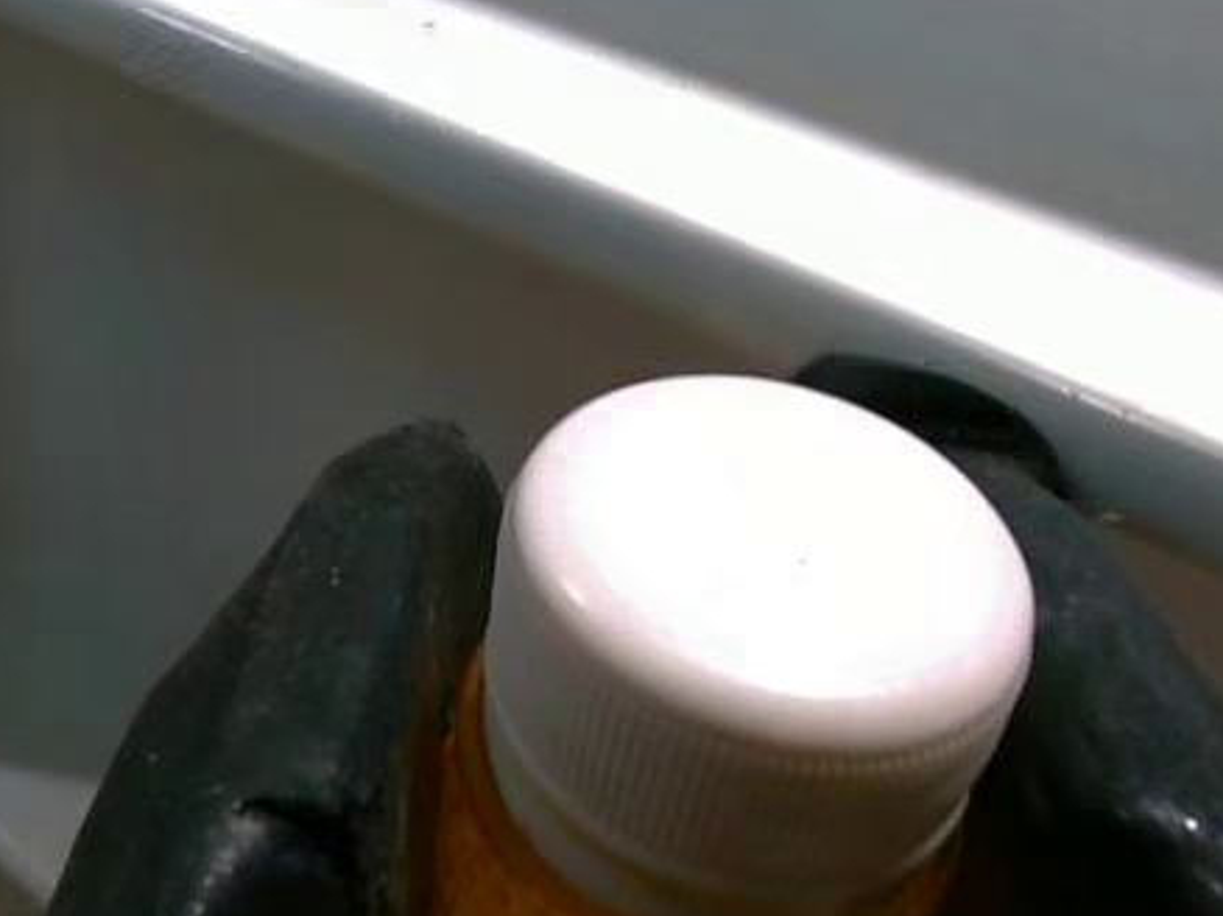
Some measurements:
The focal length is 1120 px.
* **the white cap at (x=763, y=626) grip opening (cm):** 2.8
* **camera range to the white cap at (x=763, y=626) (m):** 0.057
